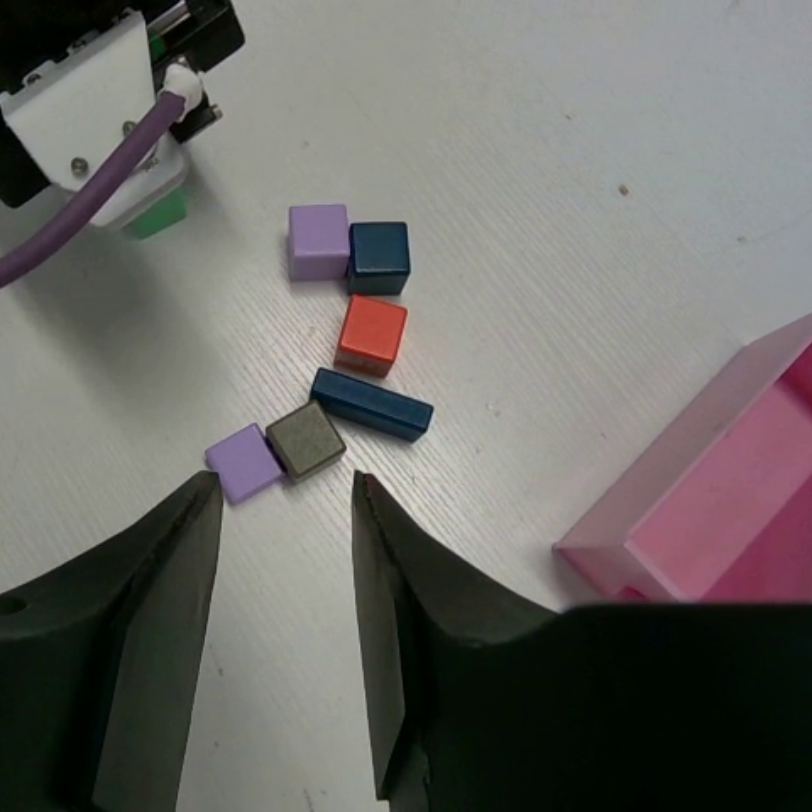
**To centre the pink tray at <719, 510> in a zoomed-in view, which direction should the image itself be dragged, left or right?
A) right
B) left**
B) left

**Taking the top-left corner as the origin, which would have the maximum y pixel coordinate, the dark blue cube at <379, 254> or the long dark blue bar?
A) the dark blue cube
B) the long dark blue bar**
B) the long dark blue bar

